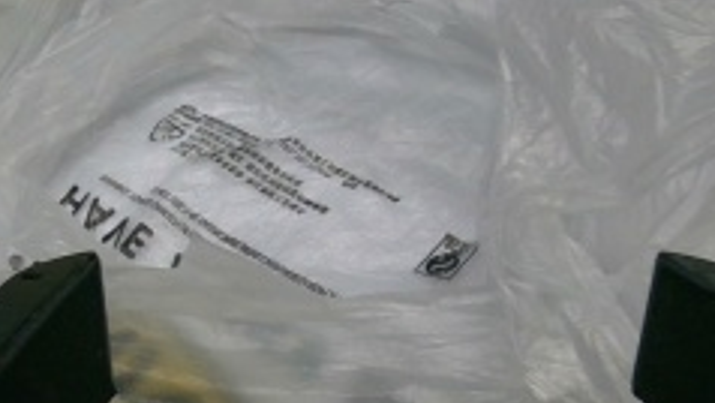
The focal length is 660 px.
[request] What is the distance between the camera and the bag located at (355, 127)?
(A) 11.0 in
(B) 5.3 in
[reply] A
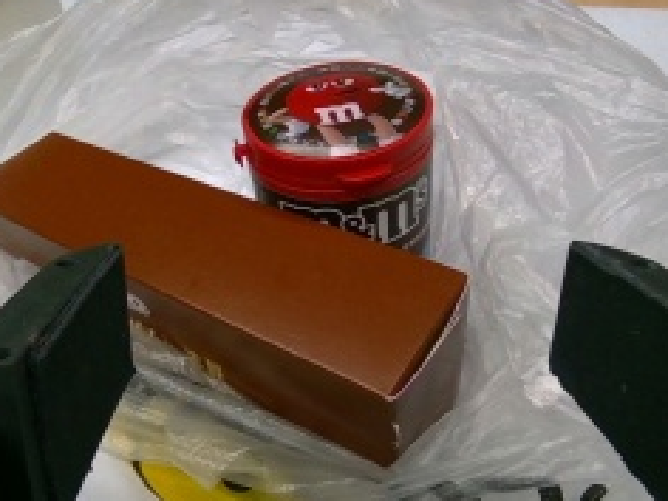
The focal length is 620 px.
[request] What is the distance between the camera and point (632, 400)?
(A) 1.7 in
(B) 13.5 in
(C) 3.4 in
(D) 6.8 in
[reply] C
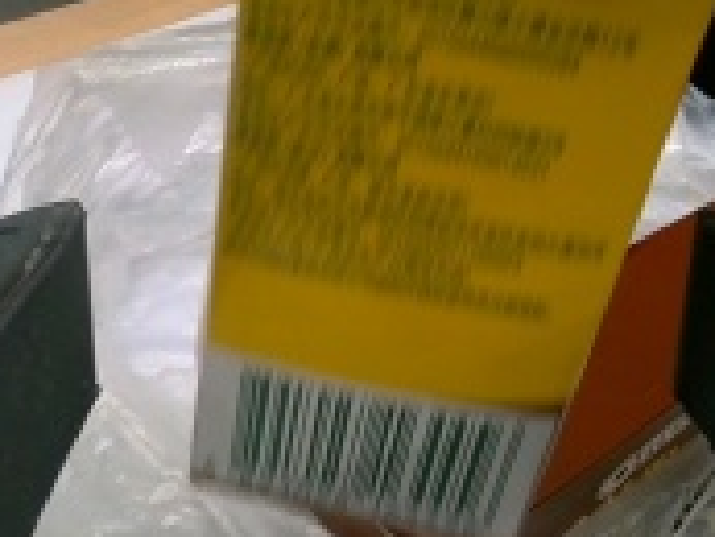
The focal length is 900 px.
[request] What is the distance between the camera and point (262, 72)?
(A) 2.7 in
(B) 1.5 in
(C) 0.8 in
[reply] A
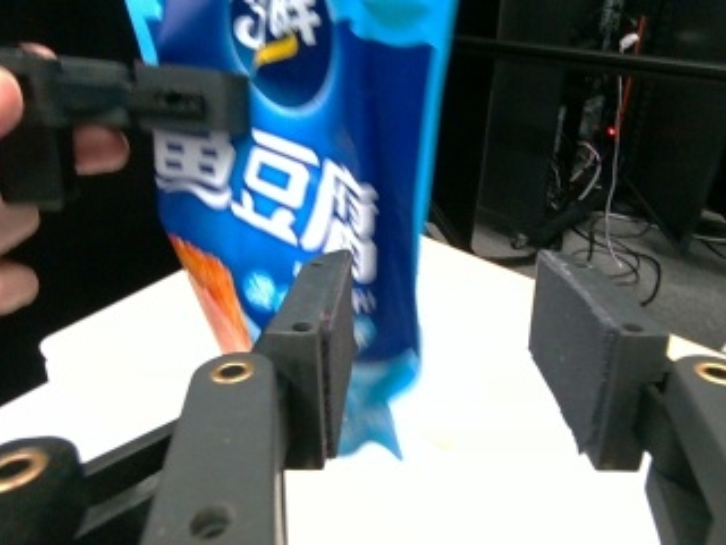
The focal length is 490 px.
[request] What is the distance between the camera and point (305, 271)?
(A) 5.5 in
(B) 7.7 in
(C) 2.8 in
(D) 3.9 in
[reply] D
